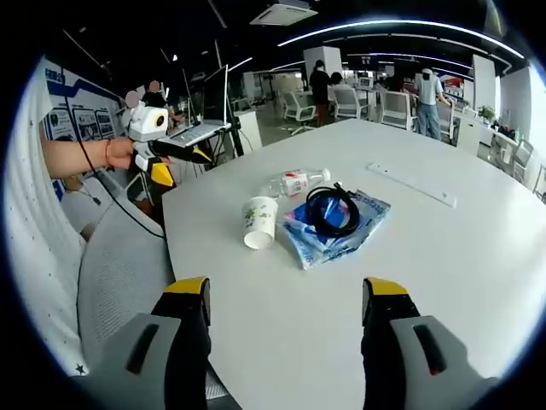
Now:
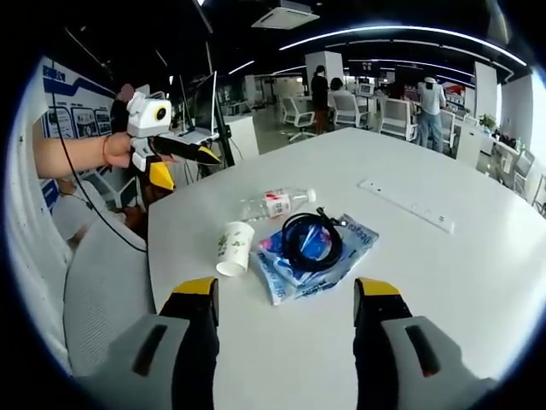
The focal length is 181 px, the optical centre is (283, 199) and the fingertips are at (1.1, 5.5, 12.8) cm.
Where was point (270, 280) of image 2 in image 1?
[298, 247]
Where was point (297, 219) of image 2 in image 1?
[317, 192]
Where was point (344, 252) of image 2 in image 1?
[361, 222]
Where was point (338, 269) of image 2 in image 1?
[357, 236]
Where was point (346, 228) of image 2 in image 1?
[361, 201]
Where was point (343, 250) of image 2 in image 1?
[360, 220]
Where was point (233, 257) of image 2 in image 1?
[261, 227]
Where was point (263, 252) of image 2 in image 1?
[289, 223]
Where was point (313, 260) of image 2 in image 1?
[335, 227]
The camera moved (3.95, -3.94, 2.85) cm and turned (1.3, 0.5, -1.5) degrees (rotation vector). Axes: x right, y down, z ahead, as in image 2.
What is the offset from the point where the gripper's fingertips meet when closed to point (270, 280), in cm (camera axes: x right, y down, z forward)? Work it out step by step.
In image 1: (298, 247)
Lens distortion: too large to triangulate
Depth by eye ≈ 25.4 cm
Right of the camera ≈ -2.0 cm
Down from the camera ≈ 12.4 cm
Offset = (right, down, depth) − fingertips = (-2.0, 12.4, 25.4) − (1.1, 5.5, 12.8) = (-3.1, 6.9, 12.6) cm
Would closing now pinch that exact spot? no
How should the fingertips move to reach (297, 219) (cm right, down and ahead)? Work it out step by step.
In image 1: (317, 192)
Lens distortion: small
Without the rotation = (317, 192) rotated by (-1.3, -0.5, 1.5) degrees = (315, 197)
Parallax in y = 197 − 219 = -22 px
Pixels from centre = 197 − 199 = -2 px
Depth = (focal length × move down − pixels from centre × move ahead) ÷ parallax = (181 × (-3.94) − (-2) × 2.85) ÷ (-22) = (-713.14 − (-5.7)) ÷ (-22) = -707.44 ÷ (-22) = 32.2 cm
Right of the camera = (x − centre x) × depth ÷ focal length = (297 − 283) × 32.2 ÷ 181 = 2.5 cm
Down from the camera = (y − centre y) × depth ÷ focal length = (219 − 199) × 32.2 ÷ 181 = 3.6 cm
Offset = (right, down, depth) − fingertips = (2.5, 3.6, 32.2) − (1.1, 5.5, 12.8) = (1.4, -1.9, 19.4) cm
Would closing now pinch that exact spot? no
